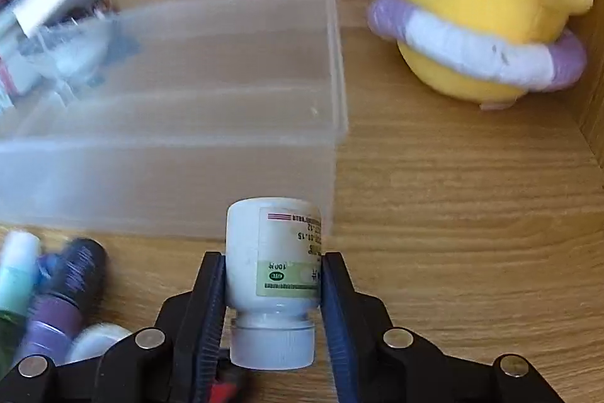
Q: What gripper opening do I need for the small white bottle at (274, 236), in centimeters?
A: 2.6 centimeters
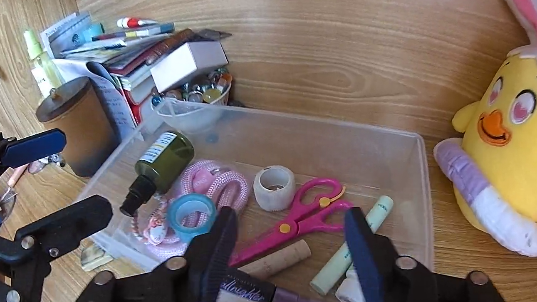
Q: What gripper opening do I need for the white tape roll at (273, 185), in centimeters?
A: 3.7 centimeters
